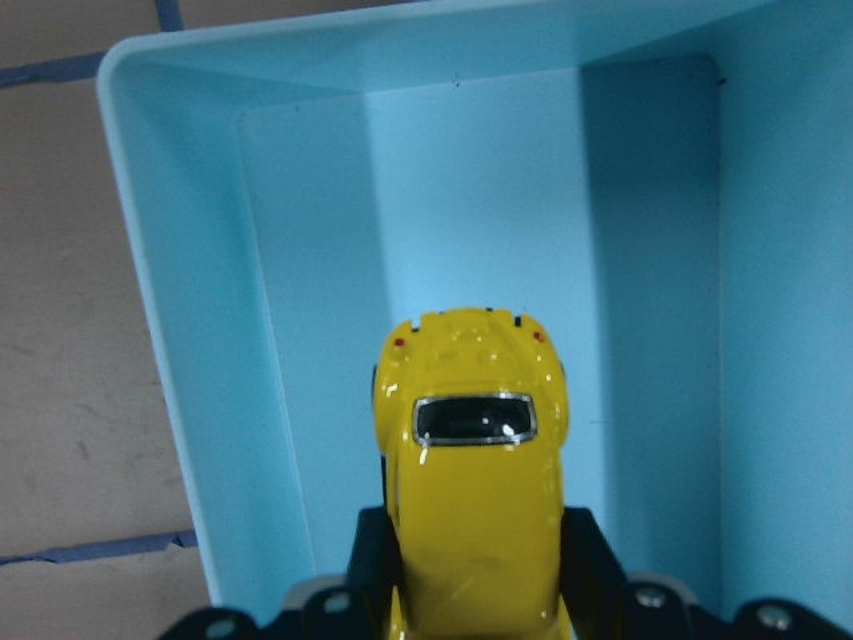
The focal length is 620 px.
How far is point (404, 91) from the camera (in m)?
0.28
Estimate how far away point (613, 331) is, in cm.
30.4
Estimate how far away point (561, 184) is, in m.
0.29
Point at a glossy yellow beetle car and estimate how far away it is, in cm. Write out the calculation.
Position in the image: (469, 383)
Edges: (385, 474), (560, 474)
Apparent span = 560 - 385 = 175 px
Physical span ≈ 4.1 cm
Distance = focal length · physical span / apparent span = 620 · 4.1 / 175 = 14.5 cm
